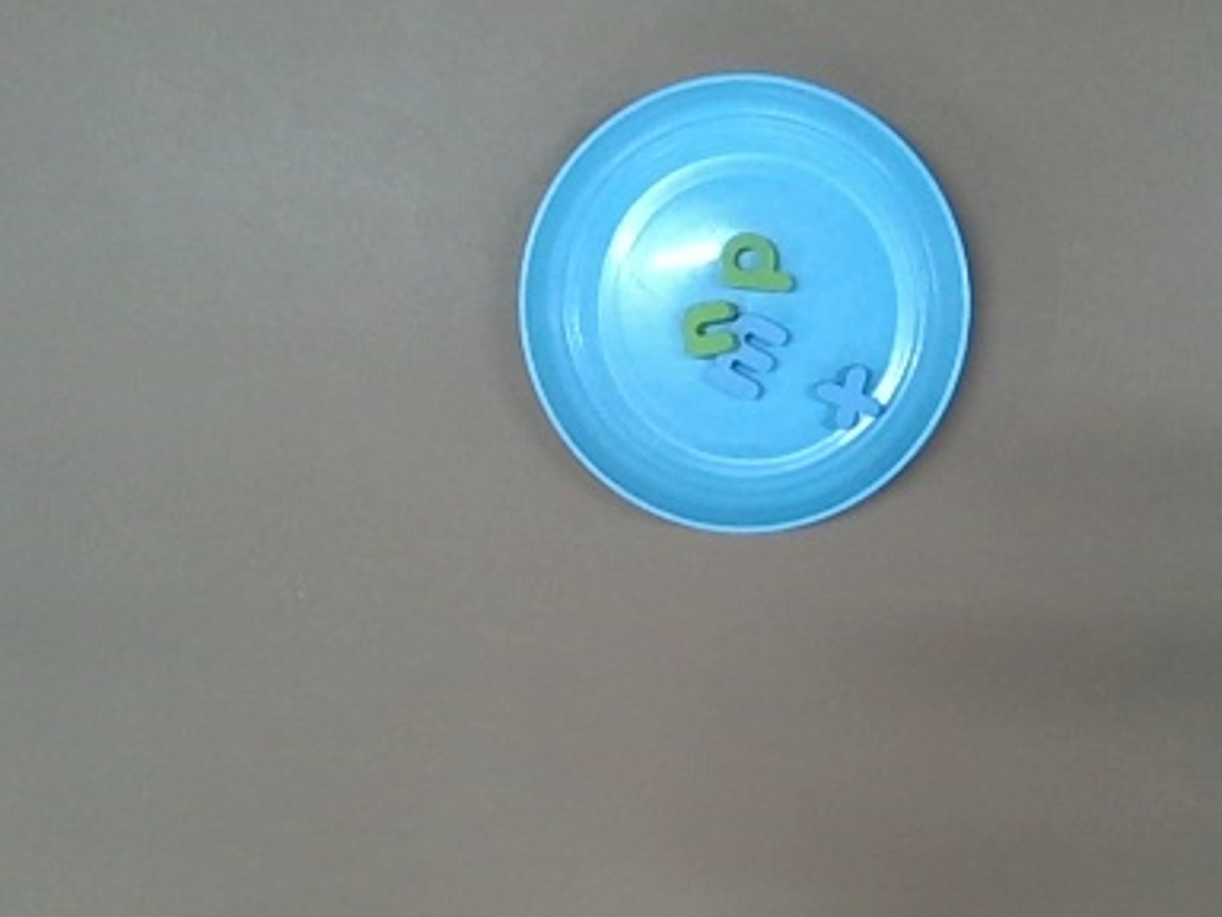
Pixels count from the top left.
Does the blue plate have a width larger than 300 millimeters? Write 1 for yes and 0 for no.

0

